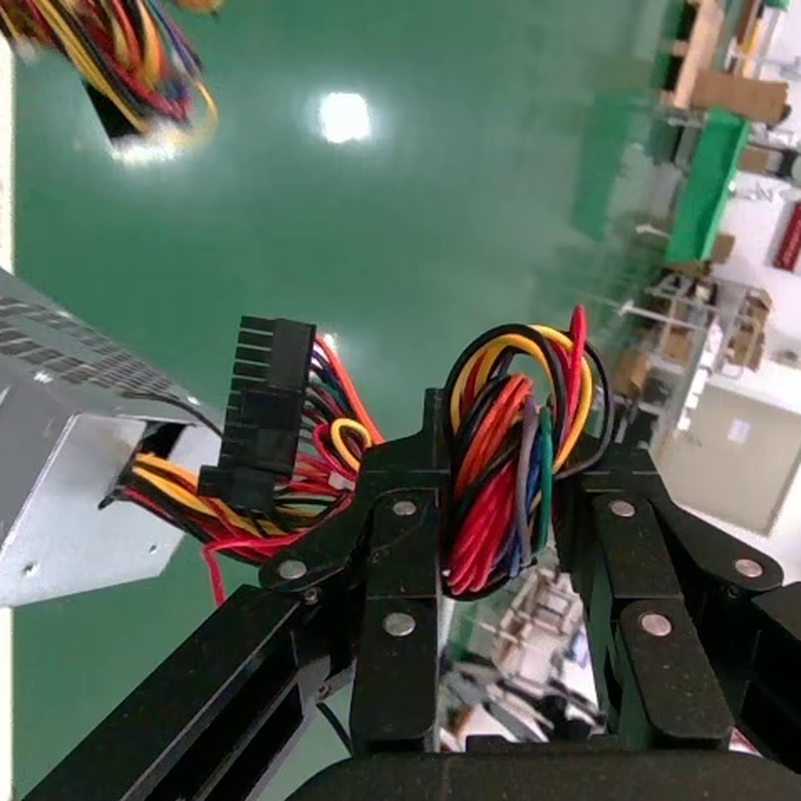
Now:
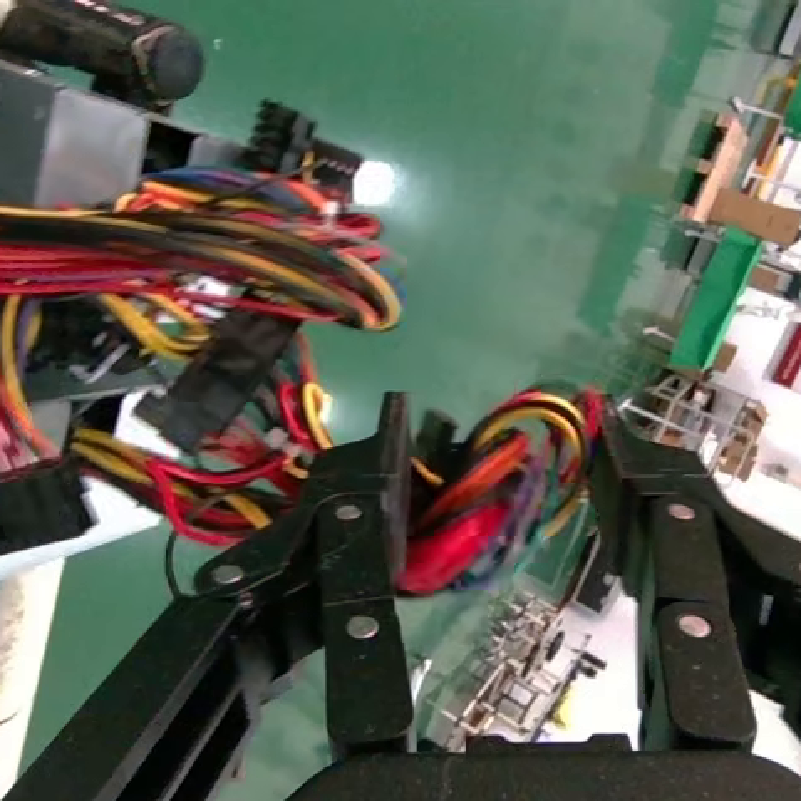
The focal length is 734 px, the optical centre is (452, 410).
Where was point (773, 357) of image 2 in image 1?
[772, 241]
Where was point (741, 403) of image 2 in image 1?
[744, 293]
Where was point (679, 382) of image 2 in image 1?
[679, 280]
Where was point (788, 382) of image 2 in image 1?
[790, 266]
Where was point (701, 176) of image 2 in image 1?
[678, 59]
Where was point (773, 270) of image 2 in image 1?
[762, 150]
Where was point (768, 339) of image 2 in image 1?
[765, 223]
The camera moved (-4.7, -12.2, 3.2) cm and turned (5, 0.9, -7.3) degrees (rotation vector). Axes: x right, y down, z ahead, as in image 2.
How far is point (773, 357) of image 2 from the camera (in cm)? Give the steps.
In image 1: (772, 241)
Lens distortion: small
Without the rotation = (772, 241) rotated by (-5, -0.9, 7.3) degrees = (769, 348)
Shift in y = 348 - 357 = -9 px, too small to triangulate
Depth by eye ≈ 1067.8 cm
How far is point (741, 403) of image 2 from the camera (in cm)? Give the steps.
In image 1: (744, 293)
Lens distortion: small
Without the rotation = (744, 293) rotated by (-5, -0.9, 7.3) degrees = (737, 395)
Shift in y = 395 - 403 = -8 px, too small to triangulate
Depth by eye ≈ 999.1 cm
